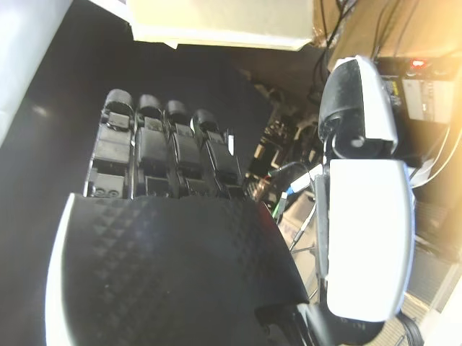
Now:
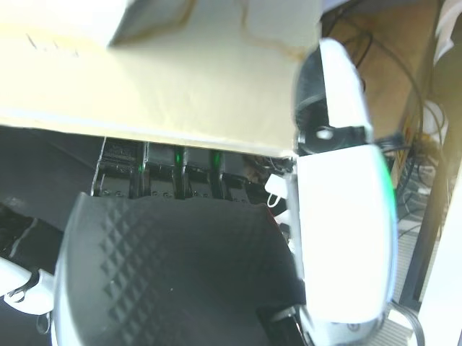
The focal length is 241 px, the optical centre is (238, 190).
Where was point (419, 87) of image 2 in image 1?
out of view
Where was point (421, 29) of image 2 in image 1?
out of view
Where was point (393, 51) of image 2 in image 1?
out of view
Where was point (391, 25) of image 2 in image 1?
out of view
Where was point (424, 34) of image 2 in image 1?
out of view
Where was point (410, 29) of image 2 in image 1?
out of view
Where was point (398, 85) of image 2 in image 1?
out of view
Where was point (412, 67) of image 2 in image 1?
out of view
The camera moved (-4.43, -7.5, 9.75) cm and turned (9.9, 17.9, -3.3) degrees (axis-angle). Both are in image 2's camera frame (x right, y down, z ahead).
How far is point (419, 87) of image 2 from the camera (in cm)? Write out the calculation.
In image 1: out of view, so can't triangulate
Estimated depth: about 52.7 cm
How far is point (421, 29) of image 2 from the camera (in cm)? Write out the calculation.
In image 1: out of view, so can't triangulate
Estimated depth: about 55.8 cm
